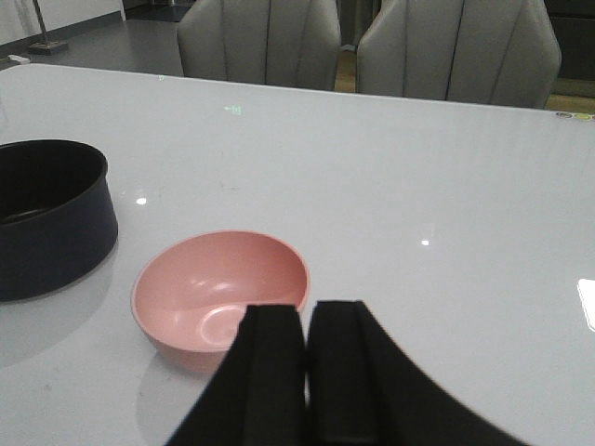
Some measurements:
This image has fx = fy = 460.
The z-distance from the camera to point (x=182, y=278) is 15.1 inches.
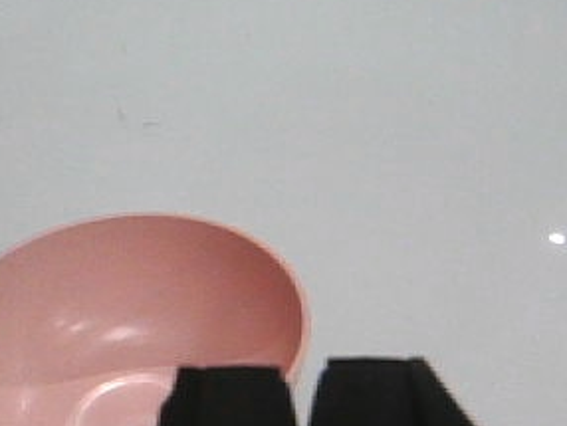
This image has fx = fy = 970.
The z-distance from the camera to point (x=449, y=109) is 23.1 inches.
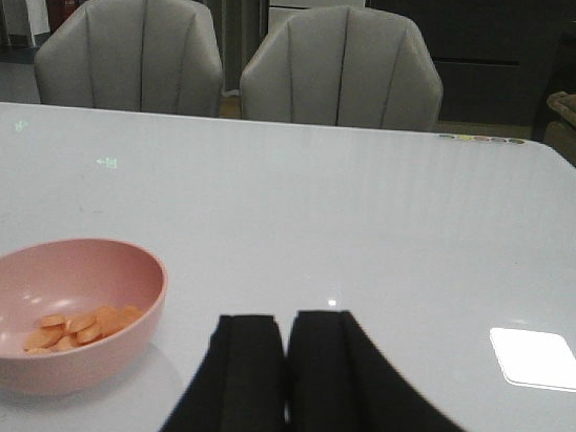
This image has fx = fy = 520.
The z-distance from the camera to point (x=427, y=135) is 33.5 inches.
